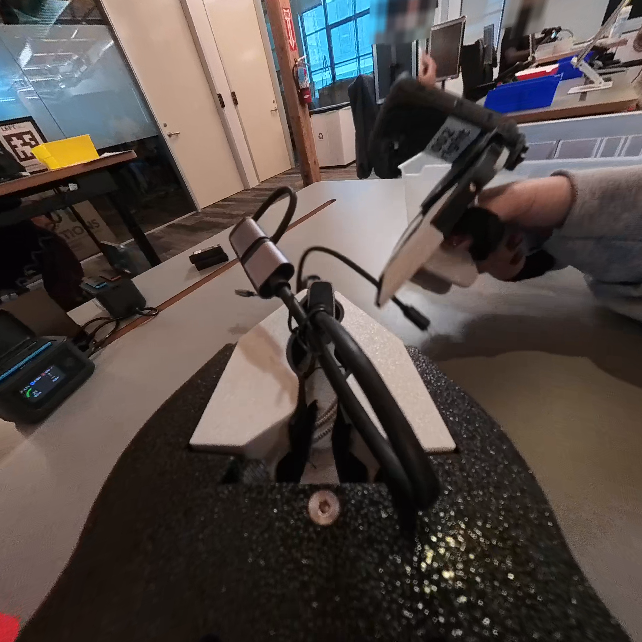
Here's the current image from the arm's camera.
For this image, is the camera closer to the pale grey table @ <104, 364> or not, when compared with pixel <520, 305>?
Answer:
No.
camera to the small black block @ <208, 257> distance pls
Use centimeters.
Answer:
46.7
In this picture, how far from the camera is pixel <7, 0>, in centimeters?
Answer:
221.4
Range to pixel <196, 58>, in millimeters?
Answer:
3338
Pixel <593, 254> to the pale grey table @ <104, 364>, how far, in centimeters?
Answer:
48.3
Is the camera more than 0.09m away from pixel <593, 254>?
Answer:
Yes.
